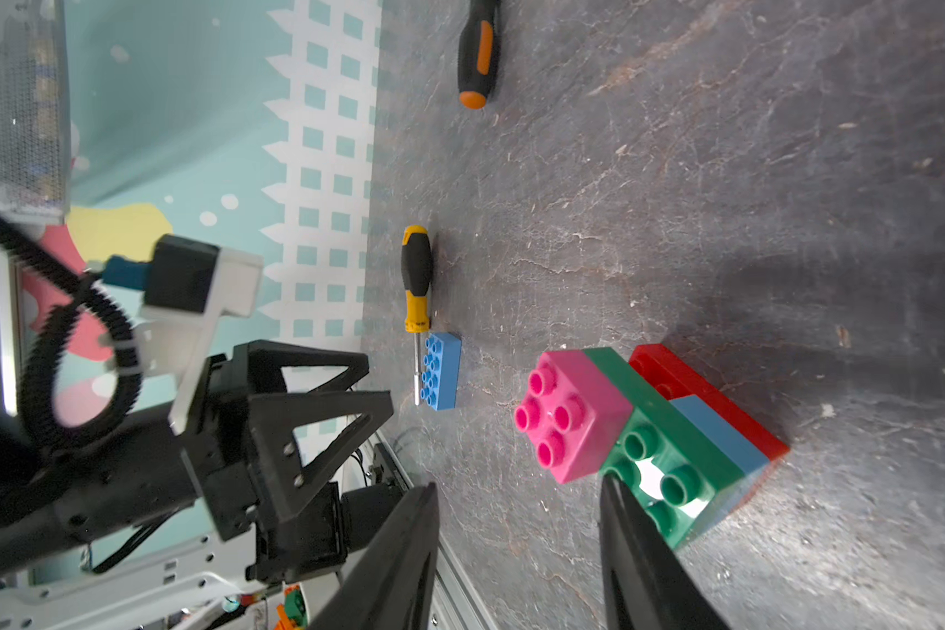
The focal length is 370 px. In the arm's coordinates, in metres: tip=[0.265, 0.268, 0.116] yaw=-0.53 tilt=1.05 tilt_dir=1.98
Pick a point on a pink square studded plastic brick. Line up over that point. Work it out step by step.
Pink square studded plastic brick: at (573, 414)
Spot straight below the gripper: (637, 474)
Error right in the image ≈ -0.008 m
Error up in the image ≈ 0.020 m
Image right, in the arm's axes = (cos(yaw), sin(yaw)) = (cos(-0.53), sin(-0.53)) = (0.863, -0.506)
Image up, in the arm's axes = (-sin(yaw), cos(yaw)) = (0.506, 0.863)
Move = error right × image right + error up × image up = -0.008 × (0.863, -0.506) + 0.020 × (0.506, 0.863) = (0.003, 0.021) m
Goal = tip + move = (0.265, 0.268) + (0.003, 0.021) = (0.268, 0.289) m
Distance to move = √(0.003² + 0.021²) = 0.021 m
Lined up before the move (within 0.02 m)? 0.021 ≥ 0.02, so no
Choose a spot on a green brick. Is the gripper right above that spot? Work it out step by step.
Green brick: at (708, 477)
Spot straight below the gripper: (637, 474)
Error right in the image ≈ 0.024 m
Error up in the image ≈ 0.006 m
Image right, in the arm's axes = (cos(yaw), sin(yaw)) = (cos(-0.53), sin(-0.53)) = (0.863, -0.506)
Image up, in the arm's axes = (-sin(yaw), cos(yaw)) = (0.506, 0.863)
Move = error right × image right + error up × image up = 0.024 × (0.863, -0.506) + 0.006 × (0.506, 0.863) = (0.024, -0.007) m
Goal = tip + move = (0.265, 0.268) + (0.024, -0.007) = (0.289, 0.261) m
Distance to move = √(0.024² + (-0.007)²) = 0.025 m
Lined up (within 0.02 m)? 0.025 ≥ 0.02, so no
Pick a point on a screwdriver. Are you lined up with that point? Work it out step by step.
Screwdriver: at (415, 265)
Spot straight below the gripper: (637, 474)
Error right in the image ≈ -0.292 m
Error up in the image ≈ 0.111 m
Image right, in the arm's axes = (cos(yaw), sin(yaw)) = (cos(-0.53), sin(-0.53)) = (0.863, -0.506)
Image up, in the arm's axes = (-sin(yaw), cos(yaw)) = (0.506, 0.863)
Move = error right × image right + error up × image up = -0.292 × (0.863, -0.506) + 0.111 × (0.506, 0.863) = (-0.196, 0.244) m
Goal = tip + move = (0.265, 0.268) + (-0.196, 0.244) = (0.069, 0.512) m
Distance to move = √((-0.196)² + 0.244²) = 0.313 m
Lined up (within 0.02 m)? 0.313 ≥ 0.02, so no
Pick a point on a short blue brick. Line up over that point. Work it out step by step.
Short blue brick: at (445, 345)
Spot straight below the gripper: (637, 474)
Error right in the image ≈ -0.237 m
Error up in the image ≈ 0.035 m
Image right, in the arm's axes = (cos(yaw), sin(yaw)) = (cos(-0.53), sin(-0.53)) = (0.863, -0.506)
Image up, in the arm's axes = (-sin(yaw), cos(yaw)) = (0.506, 0.863)
Move = error right × image right + error up × image up = -0.237 × (0.863, -0.506) + 0.035 × (0.506, 0.863) = (-0.187, 0.150) m
Goal = tip + move = (0.265, 0.268) + (-0.187, 0.150) = (0.078, 0.418) m
Distance to move = √((-0.187)² + 0.150²) = 0.240 m
Lined up before the move (within 0.02 m)? 0.240 ≥ 0.02, so no
